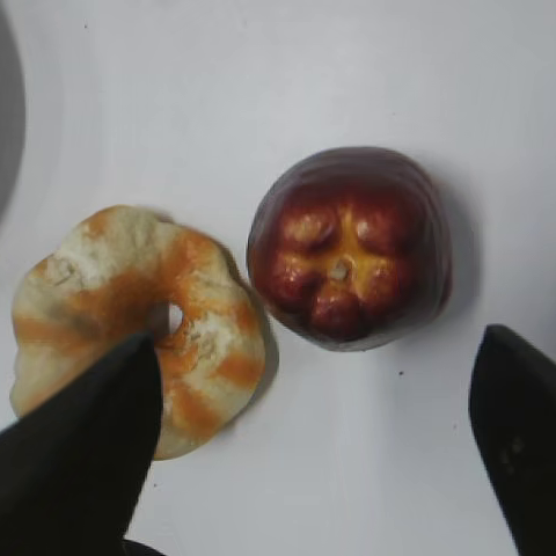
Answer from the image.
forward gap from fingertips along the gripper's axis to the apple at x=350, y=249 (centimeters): 4
